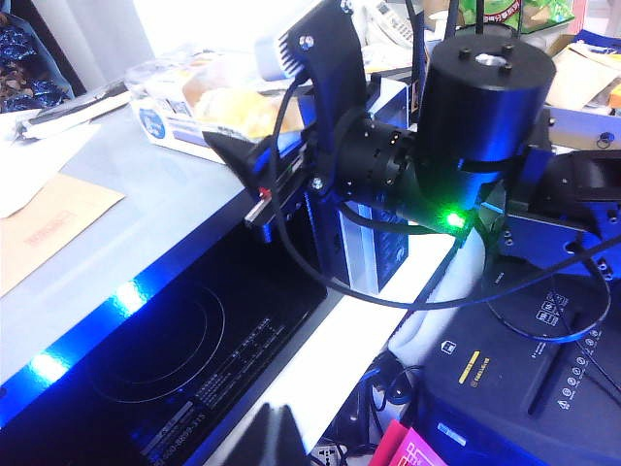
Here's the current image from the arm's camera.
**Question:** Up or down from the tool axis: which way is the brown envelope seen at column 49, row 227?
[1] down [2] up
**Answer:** 1

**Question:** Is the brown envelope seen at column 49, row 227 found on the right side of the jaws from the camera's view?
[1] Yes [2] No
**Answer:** 2

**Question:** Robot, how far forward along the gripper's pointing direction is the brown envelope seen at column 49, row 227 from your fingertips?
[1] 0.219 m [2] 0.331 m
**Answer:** 1

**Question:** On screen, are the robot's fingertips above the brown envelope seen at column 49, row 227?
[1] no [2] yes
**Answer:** 1

